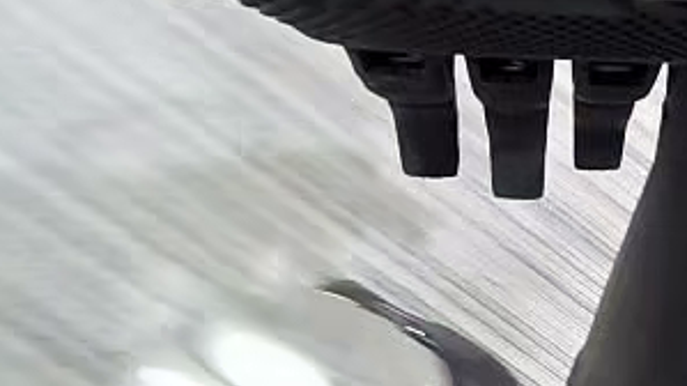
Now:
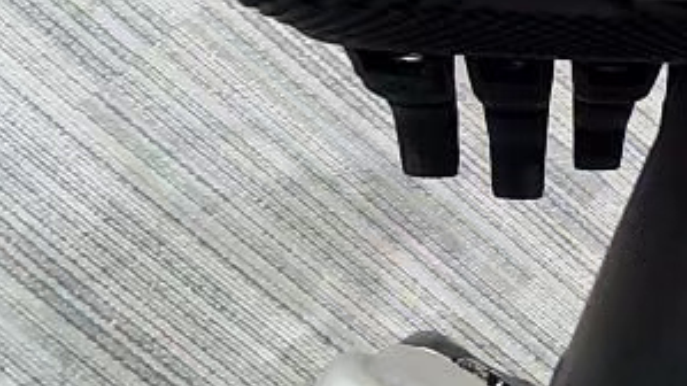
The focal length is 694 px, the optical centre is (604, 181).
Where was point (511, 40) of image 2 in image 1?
on the gripper
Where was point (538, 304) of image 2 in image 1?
[451, 249]
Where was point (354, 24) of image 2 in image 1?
on the gripper
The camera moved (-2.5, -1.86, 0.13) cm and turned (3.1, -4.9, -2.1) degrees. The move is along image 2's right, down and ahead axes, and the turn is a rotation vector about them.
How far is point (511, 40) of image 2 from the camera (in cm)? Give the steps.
In image 1: it moves with the camera, so can't triangulate
Depth ≈ 8.7 cm
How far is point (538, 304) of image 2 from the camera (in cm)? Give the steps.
In image 1: (451, 249)
Lens distortion: small
Without the rotation = (451, 249) rotated by (-3.1, 4.9, 2.1) degrees = (508, 281)
Disparity in x = 508 − 538 = -30 px
Pixels from centre = 508 − 604 = -96 px
Depth = (focal length × move right − pixels from centre × move ahead) ÷ disparity = (694 × (-2.5) − (-96) × 0.13) ÷ (-30) = (-1735 − (-12.48)) ÷ (-30) = -1722.52 ÷ (-30) = 57.4 cm
